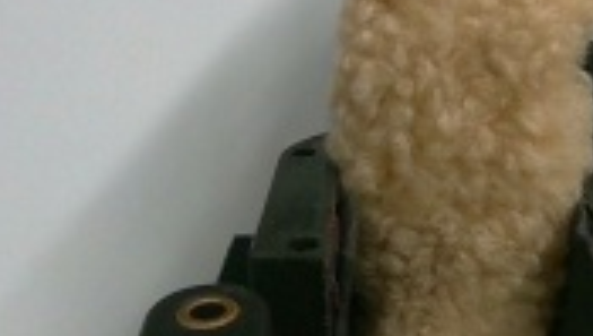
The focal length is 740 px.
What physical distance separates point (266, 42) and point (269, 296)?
23.7 cm

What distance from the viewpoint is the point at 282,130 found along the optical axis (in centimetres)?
27.6

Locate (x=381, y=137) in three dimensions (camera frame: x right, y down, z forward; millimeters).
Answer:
(10, -4, 89)

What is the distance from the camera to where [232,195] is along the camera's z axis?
0.845ft

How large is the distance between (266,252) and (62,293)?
0.18 m

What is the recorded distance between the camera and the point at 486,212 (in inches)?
3.33

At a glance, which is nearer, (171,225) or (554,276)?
(554,276)

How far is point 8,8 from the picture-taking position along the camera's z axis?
321mm

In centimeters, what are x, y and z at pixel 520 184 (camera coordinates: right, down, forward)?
(2.6, 0.2, 8.4)

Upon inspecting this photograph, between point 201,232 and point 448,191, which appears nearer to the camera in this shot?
point 448,191

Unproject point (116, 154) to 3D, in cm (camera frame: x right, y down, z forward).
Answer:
(-6.3, -0.5, 27.0)

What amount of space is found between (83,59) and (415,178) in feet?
0.78

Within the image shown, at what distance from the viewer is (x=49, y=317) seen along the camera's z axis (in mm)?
232

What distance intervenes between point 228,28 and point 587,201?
0.797ft

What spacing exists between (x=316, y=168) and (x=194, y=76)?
0.21m

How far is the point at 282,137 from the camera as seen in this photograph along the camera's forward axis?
0.27 metres

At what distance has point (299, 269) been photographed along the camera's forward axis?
75mm

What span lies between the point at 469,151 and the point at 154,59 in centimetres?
23.1

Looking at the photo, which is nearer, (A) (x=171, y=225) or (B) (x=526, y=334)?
(B) (x=526, y=334)

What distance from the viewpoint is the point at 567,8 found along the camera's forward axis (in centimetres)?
8.6

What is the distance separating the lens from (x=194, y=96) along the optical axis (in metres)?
0.29
